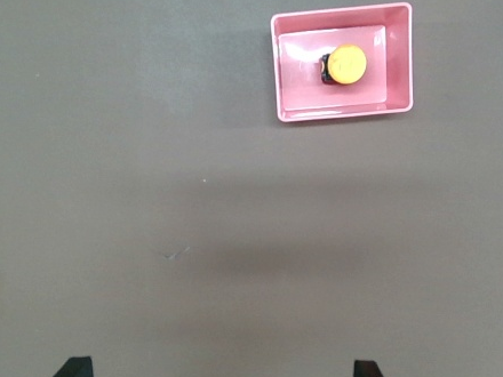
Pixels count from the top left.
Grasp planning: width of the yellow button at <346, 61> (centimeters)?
4.0

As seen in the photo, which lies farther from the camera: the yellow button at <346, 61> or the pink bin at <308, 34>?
pink bin

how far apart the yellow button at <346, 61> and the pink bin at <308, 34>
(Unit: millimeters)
93

